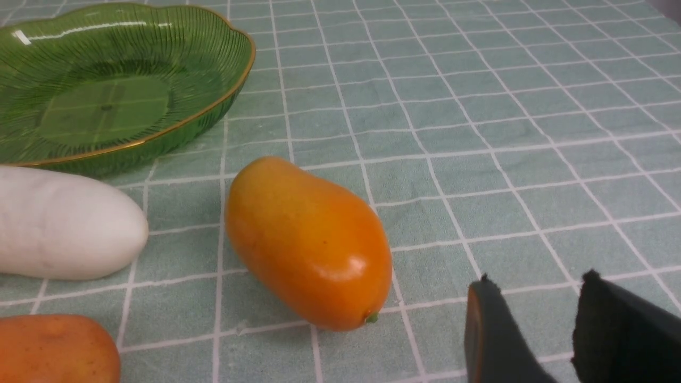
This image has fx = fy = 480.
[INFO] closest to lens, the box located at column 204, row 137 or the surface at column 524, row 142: No box visible
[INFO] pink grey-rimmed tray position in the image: Pink grey-rimmed tray not visible
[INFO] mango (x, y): column 308, row 245
